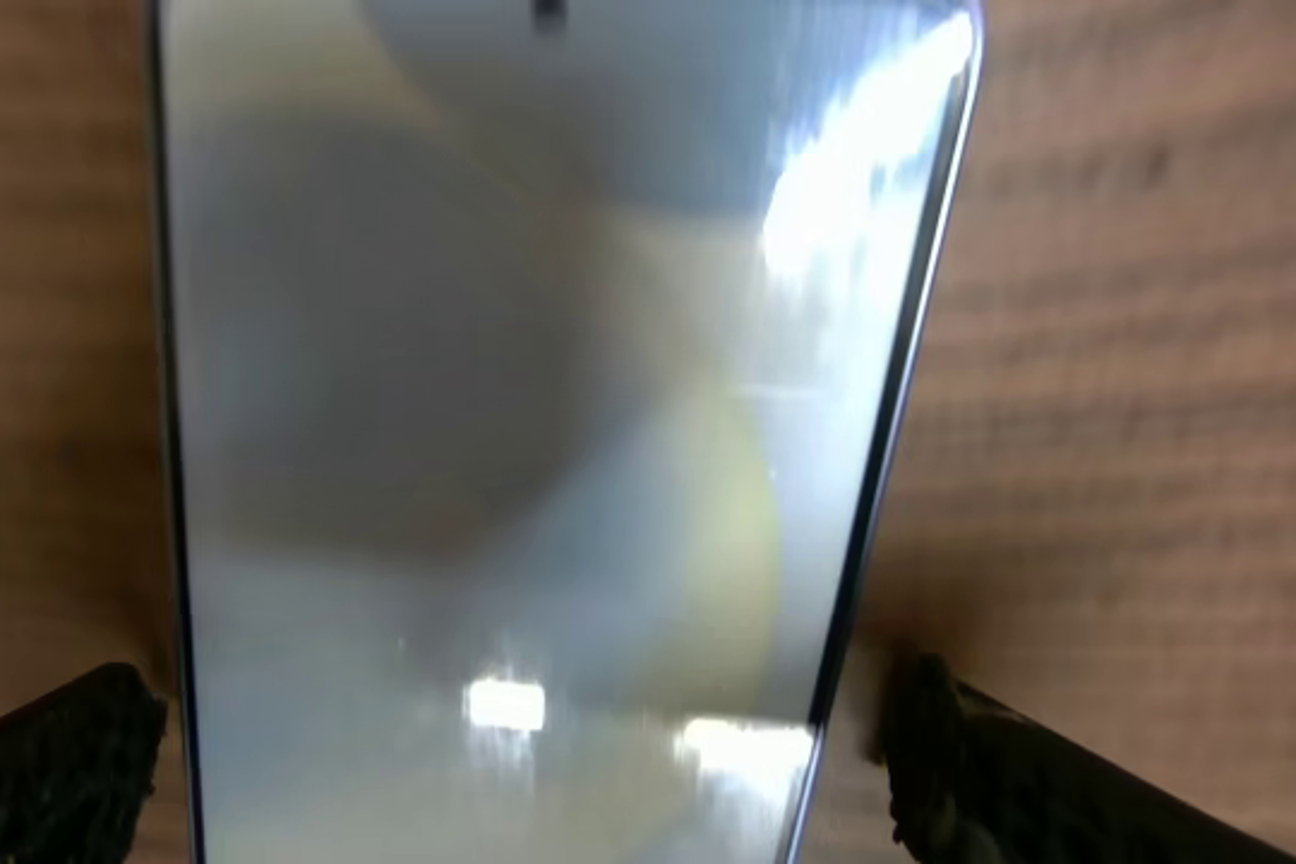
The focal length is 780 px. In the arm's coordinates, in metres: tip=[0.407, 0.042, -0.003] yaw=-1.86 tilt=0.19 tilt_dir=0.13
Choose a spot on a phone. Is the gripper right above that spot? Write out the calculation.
Phone: at (550, 219)
Where the gripper would land: (527, 709)
Gap right in the picture: about 0.003 m
Gap up in the picture: about 0.058 m
Picture right, in the arm's axes = (cos(yaw), sin(yaw)) = (cos(-1.86), sin(-1.86)) = (-0.285, -0.958)
Picture up, in the arm's axes = (-sin(yaw), cos(yaw)) = (0.958, -0.285)
Move = gap right * picture right + gap up * picture up = 0.003 * (-0.285, -0.958) + 0.058 * (0.958, -0.285) = (0.055, -0.019) m
Goal = tip + move = (0.407, 0.042) + (0.055, -0.019) = (0.462, 0.023) m
Distance to move = sqrt(0.055^2 + (-0.019)^2) = 0.058 m
Lined up (within 0.02 m)? 0.058 >= 0.02, so no
